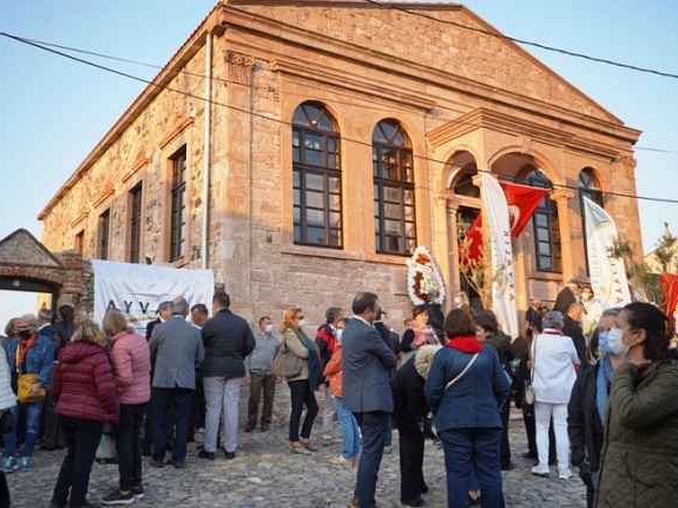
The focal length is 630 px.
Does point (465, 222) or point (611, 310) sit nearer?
point (611, 310)

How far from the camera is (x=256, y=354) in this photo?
988cm

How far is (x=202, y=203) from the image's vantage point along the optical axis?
12547 millimetres

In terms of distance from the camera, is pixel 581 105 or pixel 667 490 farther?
pixel 581 105

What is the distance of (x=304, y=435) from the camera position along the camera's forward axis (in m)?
8.14

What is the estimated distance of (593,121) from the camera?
17.9 m

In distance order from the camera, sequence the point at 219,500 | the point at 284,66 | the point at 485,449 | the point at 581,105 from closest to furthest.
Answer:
the point at 485,449, the point at 219,500, the point at 284,66, the point at 581,105

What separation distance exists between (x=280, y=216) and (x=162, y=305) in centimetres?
506

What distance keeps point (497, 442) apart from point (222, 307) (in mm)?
3993

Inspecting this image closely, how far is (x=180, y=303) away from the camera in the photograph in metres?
7.15

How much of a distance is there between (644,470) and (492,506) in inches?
74.0

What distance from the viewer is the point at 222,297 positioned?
7574 mm

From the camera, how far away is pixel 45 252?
1043 centimetres

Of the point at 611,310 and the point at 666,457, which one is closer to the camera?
the point at 666,457

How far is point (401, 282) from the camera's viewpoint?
44.9ft

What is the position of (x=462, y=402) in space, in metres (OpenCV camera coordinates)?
(0.88, 1.06, 4.55)

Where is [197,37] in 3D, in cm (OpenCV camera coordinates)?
(-291, -446, 1300)

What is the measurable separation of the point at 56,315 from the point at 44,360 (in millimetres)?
2755

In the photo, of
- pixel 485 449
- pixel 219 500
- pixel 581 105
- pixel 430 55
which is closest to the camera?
pixel 485 449

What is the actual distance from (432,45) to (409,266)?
18.8 feet

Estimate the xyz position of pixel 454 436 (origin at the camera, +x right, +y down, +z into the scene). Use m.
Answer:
(0.83, 1.31, 4.56)

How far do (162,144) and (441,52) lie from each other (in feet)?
23.5

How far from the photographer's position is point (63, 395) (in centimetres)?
504
